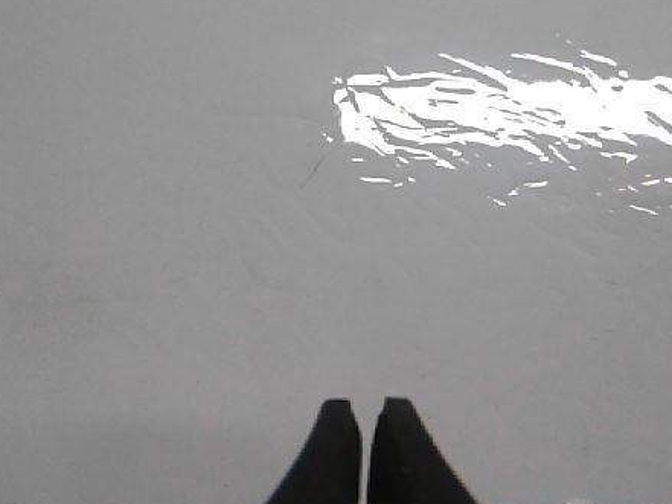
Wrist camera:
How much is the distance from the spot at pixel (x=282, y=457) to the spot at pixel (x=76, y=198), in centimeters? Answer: 11.6 cm
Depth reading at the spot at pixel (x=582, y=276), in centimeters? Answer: 27.1 cm
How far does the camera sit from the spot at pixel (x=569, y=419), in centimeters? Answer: 25.5 cm
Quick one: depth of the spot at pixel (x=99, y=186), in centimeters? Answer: 27.2 cm
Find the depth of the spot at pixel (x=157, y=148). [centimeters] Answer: 27.8 cm
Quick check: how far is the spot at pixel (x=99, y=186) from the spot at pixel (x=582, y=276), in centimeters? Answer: 17.7 cm
